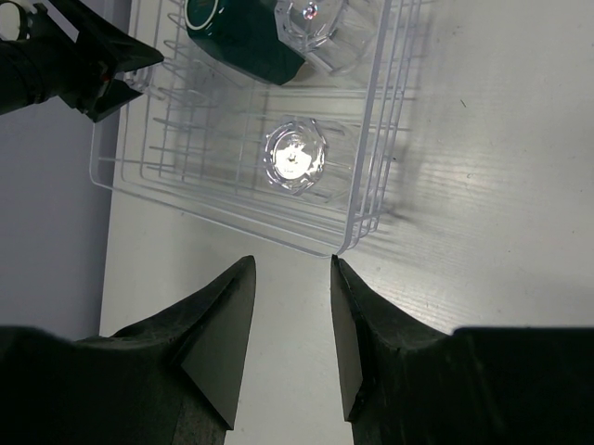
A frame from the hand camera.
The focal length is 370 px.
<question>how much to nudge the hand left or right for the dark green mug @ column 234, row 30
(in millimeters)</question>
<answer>left: 59 millimeters</answer>
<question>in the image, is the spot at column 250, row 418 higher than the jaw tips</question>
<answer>no</answer>
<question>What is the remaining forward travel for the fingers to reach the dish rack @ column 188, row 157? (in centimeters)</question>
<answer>approximately 34.2 centimeters</answer>
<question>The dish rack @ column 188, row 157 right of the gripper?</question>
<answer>no</answer>
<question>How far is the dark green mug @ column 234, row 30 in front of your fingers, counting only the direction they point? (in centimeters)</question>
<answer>approximately 25.4 centimeters</answer>
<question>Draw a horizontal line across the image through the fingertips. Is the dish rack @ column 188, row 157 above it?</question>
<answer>yes</answer>
